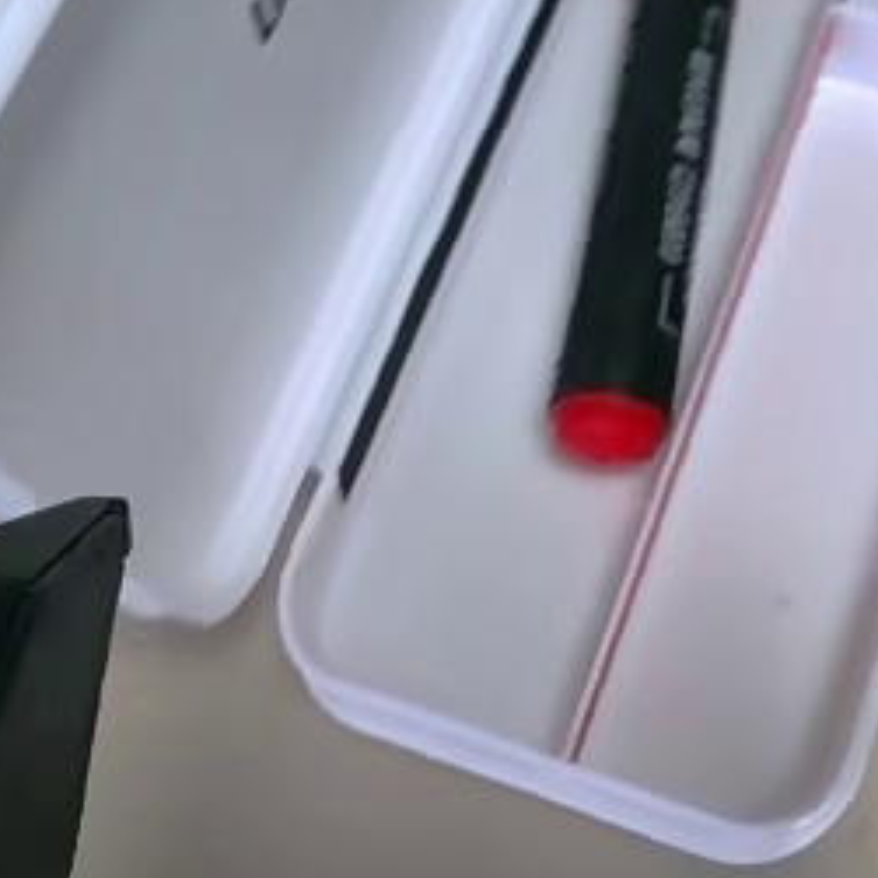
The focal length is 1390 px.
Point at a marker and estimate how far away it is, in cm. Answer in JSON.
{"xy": [631, 302], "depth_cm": 20.8}
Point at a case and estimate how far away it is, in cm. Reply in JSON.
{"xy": [222, 243], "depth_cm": 18.6}
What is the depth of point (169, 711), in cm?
20.9
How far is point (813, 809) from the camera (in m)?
0.188
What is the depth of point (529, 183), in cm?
22.9
